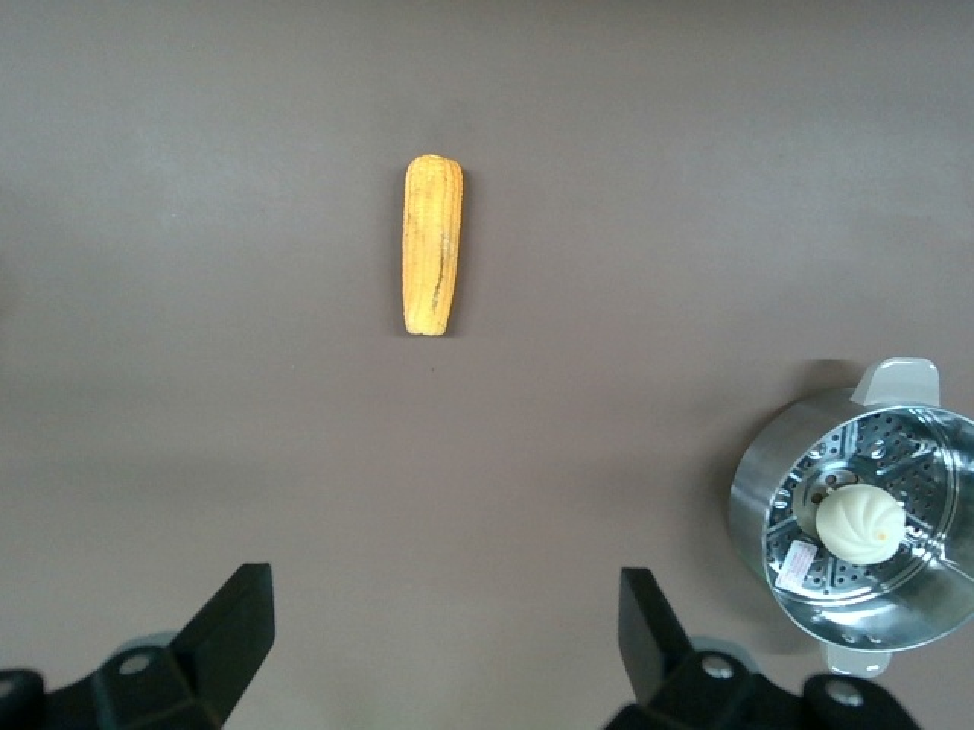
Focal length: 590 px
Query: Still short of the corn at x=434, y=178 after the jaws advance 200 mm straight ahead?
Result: Yes.
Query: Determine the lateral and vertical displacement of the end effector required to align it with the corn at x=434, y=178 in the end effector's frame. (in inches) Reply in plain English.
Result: The in-plane displacement from the gripper axis to the corn at x=434, y=178 amounts to 1.3 in left and 7.0 in up.
